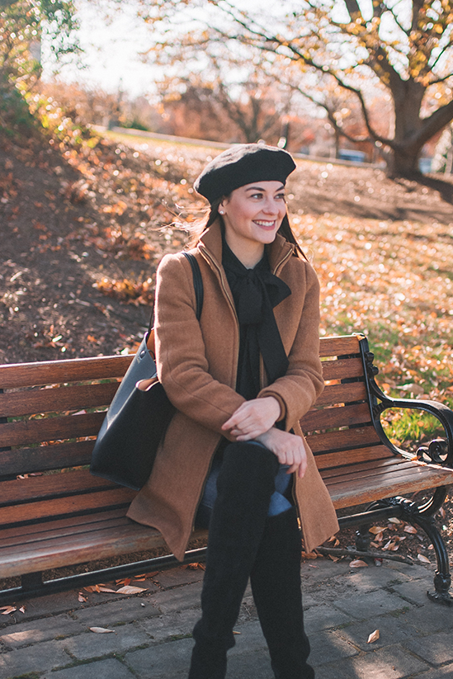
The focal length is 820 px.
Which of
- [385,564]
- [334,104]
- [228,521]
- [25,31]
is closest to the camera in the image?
[228,521]

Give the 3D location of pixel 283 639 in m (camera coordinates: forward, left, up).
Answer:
(2.42, -0.17, -0.91)

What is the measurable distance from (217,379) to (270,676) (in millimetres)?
1093

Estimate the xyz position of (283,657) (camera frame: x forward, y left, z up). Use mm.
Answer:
(2414, -172, -960)

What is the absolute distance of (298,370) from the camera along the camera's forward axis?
117 inches

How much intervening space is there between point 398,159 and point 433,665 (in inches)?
603

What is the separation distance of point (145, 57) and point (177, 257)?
14596 mm

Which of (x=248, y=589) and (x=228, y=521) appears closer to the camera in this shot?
(x=228, y=521)

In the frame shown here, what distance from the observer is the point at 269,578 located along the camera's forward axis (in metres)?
2.46

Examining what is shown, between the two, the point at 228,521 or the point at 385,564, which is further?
the point at 385,564

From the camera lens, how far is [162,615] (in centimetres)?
331

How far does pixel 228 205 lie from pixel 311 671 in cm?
161

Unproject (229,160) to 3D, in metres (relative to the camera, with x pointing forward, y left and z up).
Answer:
(2.93, -0.01, 0.62)

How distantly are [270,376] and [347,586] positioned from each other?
4.23 ft

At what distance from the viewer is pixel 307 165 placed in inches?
734

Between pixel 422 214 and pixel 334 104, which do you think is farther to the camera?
pixel 334 104

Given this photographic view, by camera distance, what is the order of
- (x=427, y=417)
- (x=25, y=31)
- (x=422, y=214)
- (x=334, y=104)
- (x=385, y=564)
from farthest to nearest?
(x=334, y=104), (x=422, y=214), (x=25, y=31), (x=427, y=417), (x=385, y=564)

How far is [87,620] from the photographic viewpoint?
325 cm

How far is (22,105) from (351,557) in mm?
8488

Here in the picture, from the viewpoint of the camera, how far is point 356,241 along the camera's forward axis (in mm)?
11344

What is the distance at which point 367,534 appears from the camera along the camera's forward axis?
160 inches

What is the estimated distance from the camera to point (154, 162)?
41.4ft

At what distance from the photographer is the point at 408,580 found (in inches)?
148
